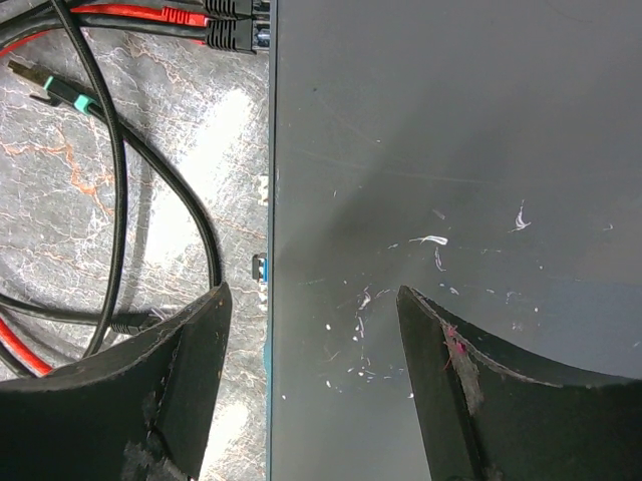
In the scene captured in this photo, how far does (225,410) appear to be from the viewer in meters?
0.259

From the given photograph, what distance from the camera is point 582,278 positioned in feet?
0.560

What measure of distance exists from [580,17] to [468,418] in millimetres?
152

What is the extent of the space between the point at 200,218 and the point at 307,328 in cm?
8.8

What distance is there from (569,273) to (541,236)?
21 millimetres

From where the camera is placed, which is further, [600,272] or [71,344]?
[71,344]

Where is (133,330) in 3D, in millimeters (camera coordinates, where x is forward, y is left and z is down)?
(245, 116, 56)

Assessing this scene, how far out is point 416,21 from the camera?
15.1 cm

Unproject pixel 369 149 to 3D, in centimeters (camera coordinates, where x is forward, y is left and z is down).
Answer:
(16.5, -2.1, -3.9)

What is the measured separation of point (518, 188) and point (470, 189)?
19 millimetres

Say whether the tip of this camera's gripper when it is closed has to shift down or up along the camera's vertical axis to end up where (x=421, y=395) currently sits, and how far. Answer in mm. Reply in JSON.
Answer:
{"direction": "down", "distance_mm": 26}

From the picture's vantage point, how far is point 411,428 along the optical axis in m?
0.198

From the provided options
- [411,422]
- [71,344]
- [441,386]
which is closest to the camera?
[441,386]

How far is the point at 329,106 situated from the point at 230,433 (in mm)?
221

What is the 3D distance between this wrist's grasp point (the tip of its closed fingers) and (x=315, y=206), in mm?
44

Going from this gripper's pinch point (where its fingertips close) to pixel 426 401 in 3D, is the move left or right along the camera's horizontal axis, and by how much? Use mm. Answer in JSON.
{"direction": "right", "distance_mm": 33}

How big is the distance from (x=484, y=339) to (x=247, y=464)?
236mm

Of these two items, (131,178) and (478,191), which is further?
(131,178)

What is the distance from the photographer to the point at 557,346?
0.590ft

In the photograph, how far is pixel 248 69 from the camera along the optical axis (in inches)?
7.98

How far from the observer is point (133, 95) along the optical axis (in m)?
0.212

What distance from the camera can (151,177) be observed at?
223 mm

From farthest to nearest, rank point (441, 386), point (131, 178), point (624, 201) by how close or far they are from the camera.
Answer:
point (131, 178) → point (624, 201) → point (441, 386)

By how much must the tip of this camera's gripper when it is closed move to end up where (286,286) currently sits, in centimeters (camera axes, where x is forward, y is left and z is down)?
(3.6, 1.3, 0.0)

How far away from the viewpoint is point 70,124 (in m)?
0.220

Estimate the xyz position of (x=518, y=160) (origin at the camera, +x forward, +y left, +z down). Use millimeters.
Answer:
(161, -82, -33)

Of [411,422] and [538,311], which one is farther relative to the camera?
[411,422]
